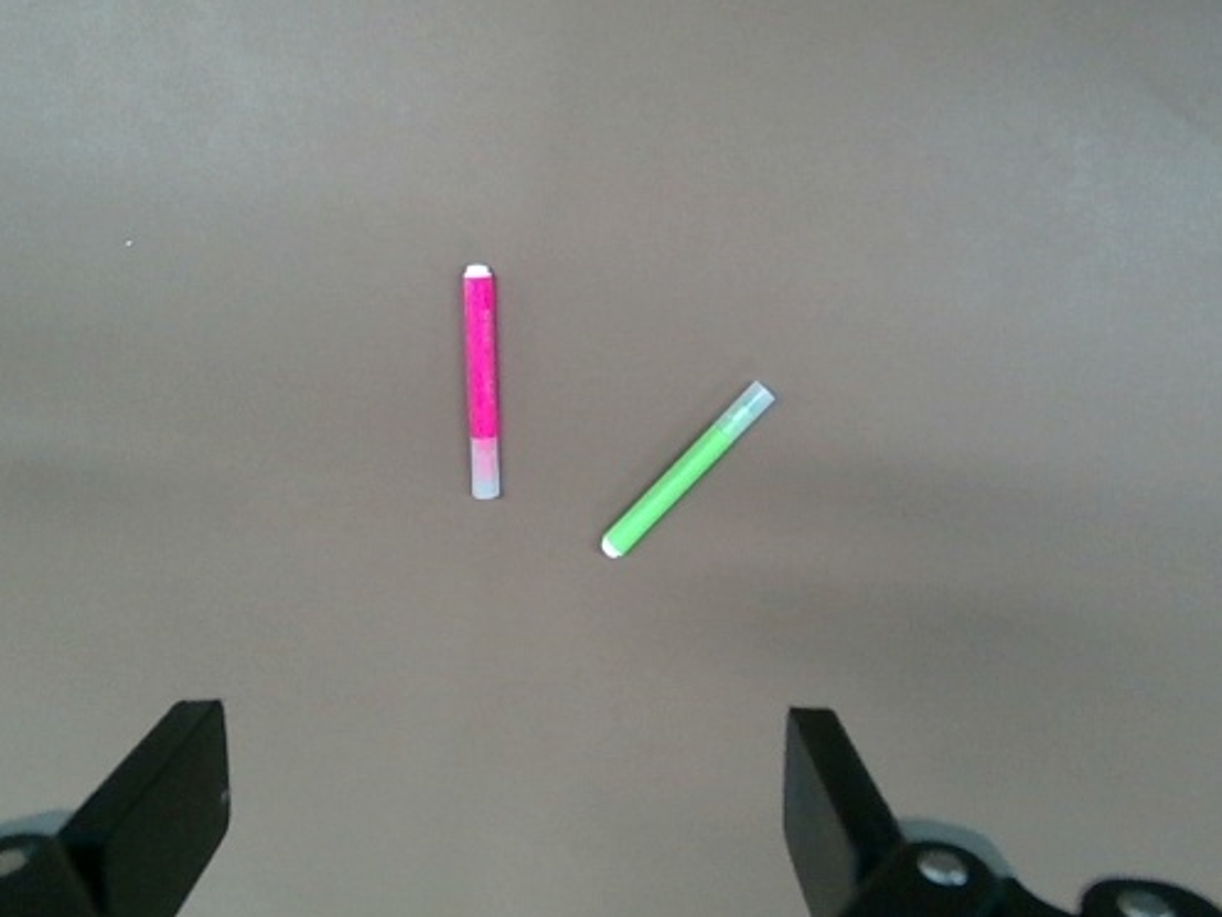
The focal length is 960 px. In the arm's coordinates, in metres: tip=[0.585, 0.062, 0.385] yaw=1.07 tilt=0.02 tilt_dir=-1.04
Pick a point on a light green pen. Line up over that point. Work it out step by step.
Light green pen: at (711, 443)
Where the gripper would land: (561, 398)
Error right in the image ≈ 0.085 m
Error up in the image ≈ -0.026 m
Image right, in the arm's axes = (cos(yaw), sin(yaw)) = (cos(1.07), sin(1.07)) = (0.480, 0.877)
Image up, in the arm's axes = (-sin(yaw), cos(yaw)) = (-0.877, 0.480)
Move = error right × image right + error up × image up = 0.085 × (0.480, 0.877) + (-0.026) × (-0.877, 0.480) = (0.064, 0.062) m
Goal = tip + move = (0.585, 0.062) + (0.064, 0.062) = (0.649, 0.124) m
Length of the move = √(0.064² + 0.062²) = 0.089 m
Already lined up (within 0.02 m)? 0.089 ≥ 0.02, so no
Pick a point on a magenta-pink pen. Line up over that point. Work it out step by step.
Magenta-pink pen: at (478, 276)
Where the gripper would land: (561, 398)
Error right in the image ≈ -0.044 m
Error up in the image ≈ 0.070 m
Image right, in the arm's axes = (cos(yaw), sin(yaw)) = (cos(1.07), sin(1.07)) = (0.480, 0.877)
Image up, in the arm's axes = (-sin(yaw), cos(yaw)) = (-0.877, 0.480)
Move = error right × image right + error up × image up = -0.044 × (0.480, 0.877) + 0.070 × (-0.877, 0.480) = (-0.083, -0.005) m
Goal = tip + move = (0.585, 0.062) + (-0.083, -0.005) = (0.502, 0.057) m
Length of the move = √((-0.083)² + (-0.005)²) = 0.083 m
Already lined up (within 0.02 m)? 0.083 ≥ 0.02, so no
